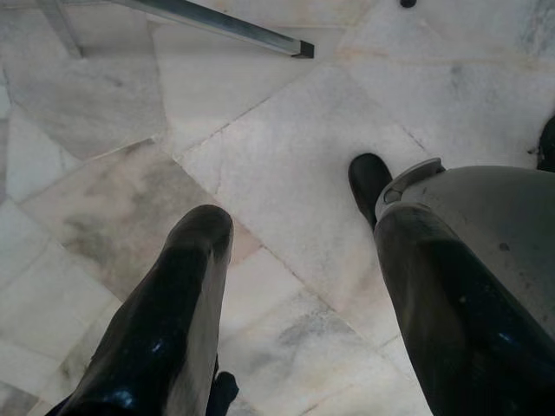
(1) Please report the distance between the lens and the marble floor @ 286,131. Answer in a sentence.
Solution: The estimated depth of the marble floor @ 286,131 from the camera is 60.2 cm.
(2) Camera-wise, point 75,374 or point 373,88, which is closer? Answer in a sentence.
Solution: Out of point 75,374 and point 373,88, closest to the camera is point 373,88.
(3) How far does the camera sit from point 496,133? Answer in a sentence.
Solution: Looking through the camera, point 496,133 is about 56.9 cm away.
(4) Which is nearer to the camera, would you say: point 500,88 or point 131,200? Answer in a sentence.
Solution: Depth-wise, of point 500,88 and point 131,200, the nearer is point 500,88.
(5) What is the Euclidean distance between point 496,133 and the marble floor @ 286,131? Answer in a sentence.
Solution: The actual distance between point 496,133 and the marble floor @ 286,131 is close to 34.5 cm.
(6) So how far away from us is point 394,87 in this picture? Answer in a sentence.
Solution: The photo places point 394,87 at a depth of 57.2 cm.
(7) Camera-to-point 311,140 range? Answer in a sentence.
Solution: Seen from the camera, point 311,140 lies at a depth of 60.1 cm.
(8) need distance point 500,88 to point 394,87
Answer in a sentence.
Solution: A straight line from point 500,88 to point 394,87 would be 16.7 cm long.
